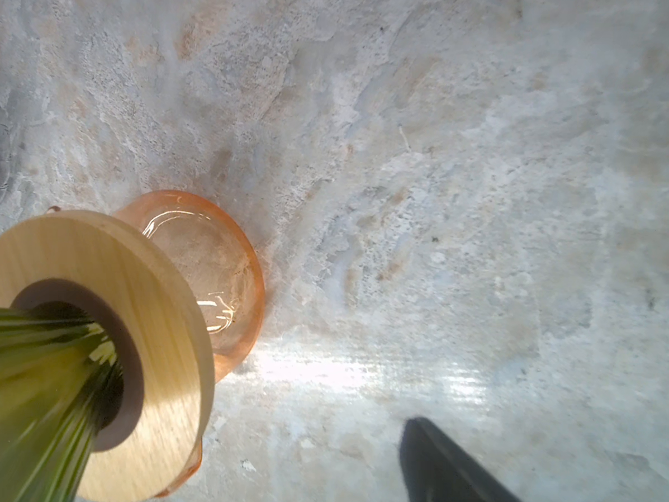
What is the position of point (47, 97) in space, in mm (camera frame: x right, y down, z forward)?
(-177, -90, 192)

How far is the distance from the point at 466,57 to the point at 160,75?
0.15 m

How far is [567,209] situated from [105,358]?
0.624 feet

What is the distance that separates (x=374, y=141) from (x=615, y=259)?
10.4 cm

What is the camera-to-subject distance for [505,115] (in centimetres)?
18.0

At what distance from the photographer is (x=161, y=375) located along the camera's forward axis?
11.0cm

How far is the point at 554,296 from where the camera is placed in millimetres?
196

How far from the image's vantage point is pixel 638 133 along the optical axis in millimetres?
178

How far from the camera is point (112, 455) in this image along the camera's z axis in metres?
0.12

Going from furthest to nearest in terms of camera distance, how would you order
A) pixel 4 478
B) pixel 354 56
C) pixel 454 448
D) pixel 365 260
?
pixel 365 260 > pixel 354 56 > pixel 454 448 > pixel 4 478

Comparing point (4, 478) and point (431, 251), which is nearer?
point (4, 478)

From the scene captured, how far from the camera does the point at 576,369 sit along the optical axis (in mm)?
202

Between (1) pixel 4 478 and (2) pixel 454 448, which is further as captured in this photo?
(2) pixel 454 448

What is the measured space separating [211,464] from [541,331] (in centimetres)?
19.7

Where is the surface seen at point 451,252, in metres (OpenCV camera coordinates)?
(0.050, 0.000, 0.195)

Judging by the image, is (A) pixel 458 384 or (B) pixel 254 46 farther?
(A) pixel 458 384

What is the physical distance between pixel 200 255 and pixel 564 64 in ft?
0.59

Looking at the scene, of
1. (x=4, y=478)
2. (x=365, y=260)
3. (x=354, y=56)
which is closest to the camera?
(x=4, y=478)

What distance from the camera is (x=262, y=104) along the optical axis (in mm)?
185

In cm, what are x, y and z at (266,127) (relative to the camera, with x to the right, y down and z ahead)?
(-3.5, -5.9, 18.7)

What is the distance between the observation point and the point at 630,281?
0.629 ft

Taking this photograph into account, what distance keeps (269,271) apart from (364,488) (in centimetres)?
12.4

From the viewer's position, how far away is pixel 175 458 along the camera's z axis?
0.379ft
